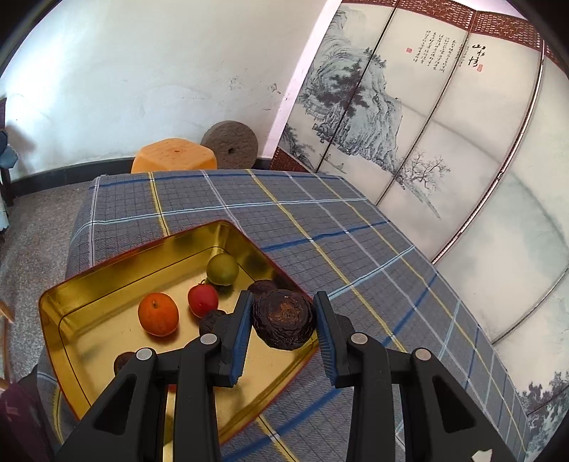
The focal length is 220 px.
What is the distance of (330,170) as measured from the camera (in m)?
1.363

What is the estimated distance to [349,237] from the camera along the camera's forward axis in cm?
42.7

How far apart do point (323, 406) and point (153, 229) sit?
0.982 feet

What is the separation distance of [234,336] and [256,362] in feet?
0.455

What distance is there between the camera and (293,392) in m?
0.180

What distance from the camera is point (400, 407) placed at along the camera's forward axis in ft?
0.614

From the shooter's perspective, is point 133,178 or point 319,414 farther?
point 133,178

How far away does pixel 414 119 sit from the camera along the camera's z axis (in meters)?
0.857

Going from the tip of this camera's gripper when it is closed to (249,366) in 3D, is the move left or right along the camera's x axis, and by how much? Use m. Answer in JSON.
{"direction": "left", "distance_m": 0.034}

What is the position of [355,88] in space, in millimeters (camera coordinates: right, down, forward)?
(447, -946, 1056)

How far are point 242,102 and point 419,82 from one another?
1203mm

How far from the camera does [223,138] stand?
1.413 metres

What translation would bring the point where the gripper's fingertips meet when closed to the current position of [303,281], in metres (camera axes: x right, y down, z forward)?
(0.028, 0.018, 0.169)

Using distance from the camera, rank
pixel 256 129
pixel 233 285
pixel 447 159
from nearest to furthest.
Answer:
pixel 233 285, pixel 447 159, pixel 256 129

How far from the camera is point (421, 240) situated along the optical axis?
33.25 inches

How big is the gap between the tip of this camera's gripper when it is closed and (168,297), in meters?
0.120

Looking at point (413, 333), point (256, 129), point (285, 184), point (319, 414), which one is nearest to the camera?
point (319, 414)

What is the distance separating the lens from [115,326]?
157 millimetres

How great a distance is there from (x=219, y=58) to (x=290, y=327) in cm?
159.7

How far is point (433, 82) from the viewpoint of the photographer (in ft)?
2.278

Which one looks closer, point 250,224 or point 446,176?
point 250,224

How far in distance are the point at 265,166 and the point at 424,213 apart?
1.406 m

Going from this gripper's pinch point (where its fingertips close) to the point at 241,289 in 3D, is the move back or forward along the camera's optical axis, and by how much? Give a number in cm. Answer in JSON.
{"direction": "forward", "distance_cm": 12.2}

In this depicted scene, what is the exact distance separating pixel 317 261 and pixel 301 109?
1.498m

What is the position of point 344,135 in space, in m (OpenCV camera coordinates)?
(0.384, -0.661, 1.221)

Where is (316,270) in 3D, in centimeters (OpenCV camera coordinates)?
(5.0, 4.3, 32.3)

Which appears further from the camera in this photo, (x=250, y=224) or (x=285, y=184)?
(x=285, y=184)
